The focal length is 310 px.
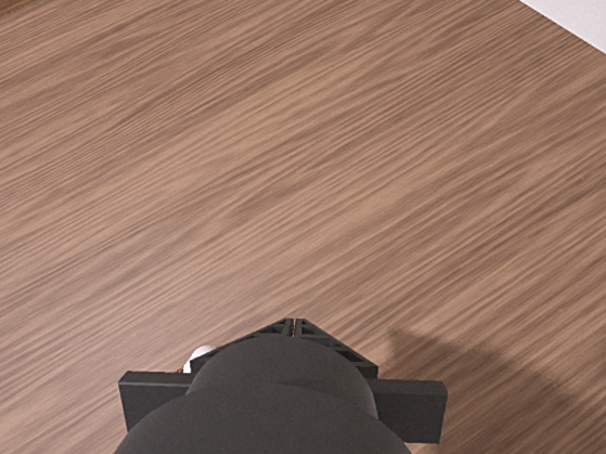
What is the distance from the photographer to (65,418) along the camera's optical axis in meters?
0.225

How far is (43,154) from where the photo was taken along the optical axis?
34.0cm

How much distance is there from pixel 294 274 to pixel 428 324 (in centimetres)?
10.6

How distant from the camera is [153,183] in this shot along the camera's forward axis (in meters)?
0.303

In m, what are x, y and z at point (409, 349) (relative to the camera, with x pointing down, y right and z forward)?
(0.086, 0.075, 0.209)

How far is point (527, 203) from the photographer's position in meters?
0.239

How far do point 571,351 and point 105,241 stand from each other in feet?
1.223

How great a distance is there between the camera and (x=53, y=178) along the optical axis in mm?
324

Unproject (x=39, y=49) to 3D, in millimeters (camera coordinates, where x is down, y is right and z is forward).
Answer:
(-230, -342, 422)

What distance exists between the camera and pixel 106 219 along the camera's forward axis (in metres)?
0.293

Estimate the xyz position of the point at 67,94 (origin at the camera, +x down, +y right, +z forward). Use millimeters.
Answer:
(-153, -274, 375)

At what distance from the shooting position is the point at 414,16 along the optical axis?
13.61 inches

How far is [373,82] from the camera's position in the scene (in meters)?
0.315

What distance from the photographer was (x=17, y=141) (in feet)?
1.164
